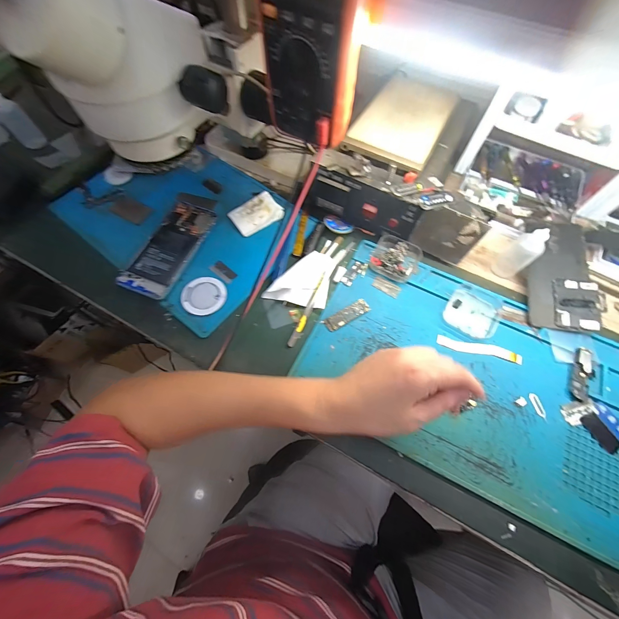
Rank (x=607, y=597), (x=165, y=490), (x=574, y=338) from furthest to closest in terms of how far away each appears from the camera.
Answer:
(x=165, y=490) → (x=574, y=338) → (x=607, y=597)

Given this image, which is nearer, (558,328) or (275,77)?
(275,77)

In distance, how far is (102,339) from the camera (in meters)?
1.066

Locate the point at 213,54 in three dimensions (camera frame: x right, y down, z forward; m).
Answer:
(-0.118, -0.312, 0.335)

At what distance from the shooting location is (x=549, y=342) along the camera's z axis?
0.351 metres

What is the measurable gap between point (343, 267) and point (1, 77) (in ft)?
2.365

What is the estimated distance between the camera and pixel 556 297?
0.368 metres

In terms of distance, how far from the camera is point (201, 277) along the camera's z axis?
14.89 inches

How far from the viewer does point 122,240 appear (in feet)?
1.283

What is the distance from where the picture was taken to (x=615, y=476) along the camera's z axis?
29.2 cm

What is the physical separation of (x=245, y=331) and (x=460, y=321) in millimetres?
282

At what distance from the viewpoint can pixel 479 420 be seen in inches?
12.37

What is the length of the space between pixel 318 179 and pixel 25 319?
1085 mm

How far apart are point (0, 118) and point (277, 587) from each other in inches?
31.27

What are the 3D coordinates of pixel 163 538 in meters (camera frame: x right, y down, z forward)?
(-0.495, 0.780, 0.932)

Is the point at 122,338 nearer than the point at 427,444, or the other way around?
the point at 427,444

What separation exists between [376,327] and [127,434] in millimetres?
288

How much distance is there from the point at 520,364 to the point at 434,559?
401 mm

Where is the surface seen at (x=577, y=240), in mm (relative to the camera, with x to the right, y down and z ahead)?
(373, -96, 384)

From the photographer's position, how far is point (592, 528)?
27.4 centimetres

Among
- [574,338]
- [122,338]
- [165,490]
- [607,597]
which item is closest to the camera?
[607,597]

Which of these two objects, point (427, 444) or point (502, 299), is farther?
point (502, 299)

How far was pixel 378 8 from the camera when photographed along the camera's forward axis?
8.87 inches
